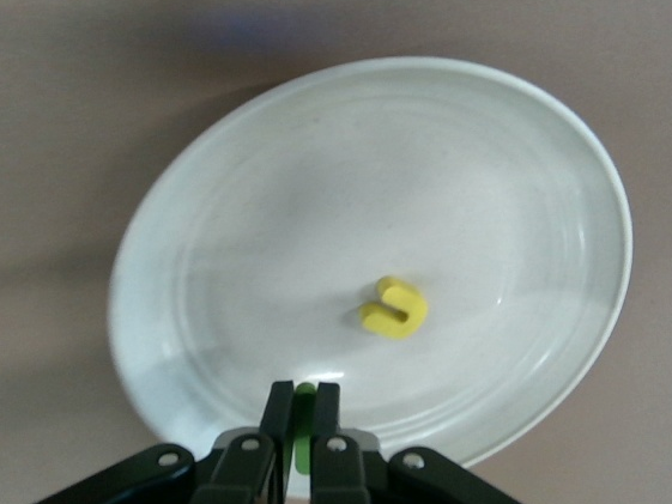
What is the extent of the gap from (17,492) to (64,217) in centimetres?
15.3

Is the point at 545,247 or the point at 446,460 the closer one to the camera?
the point at 446,460

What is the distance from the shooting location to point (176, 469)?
0.355 feet

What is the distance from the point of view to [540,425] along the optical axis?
0.259m

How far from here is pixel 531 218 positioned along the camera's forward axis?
0.183 meters

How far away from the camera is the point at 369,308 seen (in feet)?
0.631

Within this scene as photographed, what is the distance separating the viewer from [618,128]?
178 mm

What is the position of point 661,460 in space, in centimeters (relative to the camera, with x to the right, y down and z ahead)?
(20.6, 13.1, 29.1)

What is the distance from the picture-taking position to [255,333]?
0.192 meters

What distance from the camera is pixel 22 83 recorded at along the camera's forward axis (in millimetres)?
141

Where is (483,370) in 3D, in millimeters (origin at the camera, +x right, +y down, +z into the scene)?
(70, 56, 219)

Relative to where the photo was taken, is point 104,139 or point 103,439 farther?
point 103,439

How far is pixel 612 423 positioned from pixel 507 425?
92 mm

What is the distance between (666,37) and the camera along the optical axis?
0.163m

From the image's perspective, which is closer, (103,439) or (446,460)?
(446,460)

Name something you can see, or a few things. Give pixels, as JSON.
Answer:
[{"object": "small dark green foam bar", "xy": [304, 414]}]

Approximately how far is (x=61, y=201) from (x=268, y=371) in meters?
0.105

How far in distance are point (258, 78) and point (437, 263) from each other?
0.327 feet
